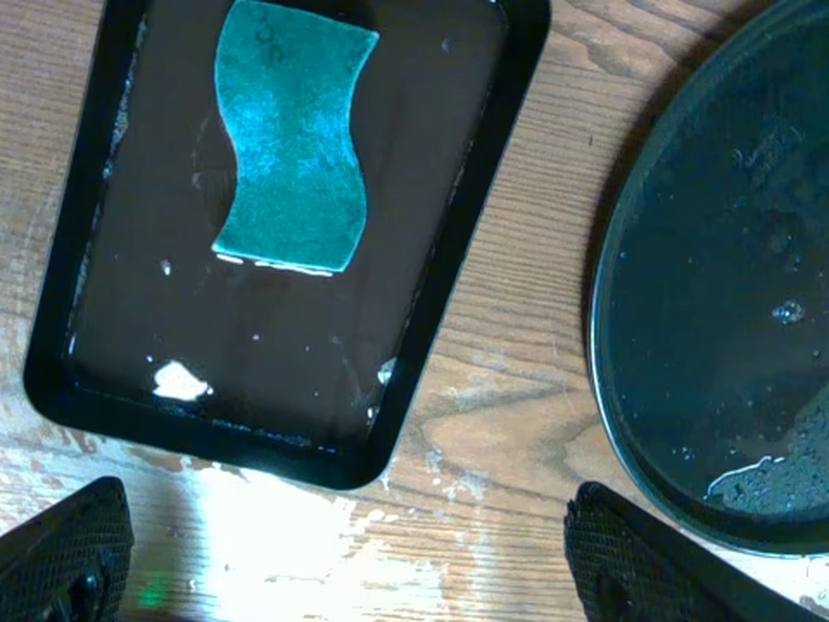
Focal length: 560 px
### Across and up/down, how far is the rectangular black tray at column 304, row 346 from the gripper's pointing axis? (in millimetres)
25 mm left and 82 mm down

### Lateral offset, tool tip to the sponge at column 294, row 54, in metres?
0.027 m left

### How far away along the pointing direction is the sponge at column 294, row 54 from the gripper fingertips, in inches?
9.0 in

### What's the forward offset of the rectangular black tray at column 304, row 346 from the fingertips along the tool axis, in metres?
0.201 m

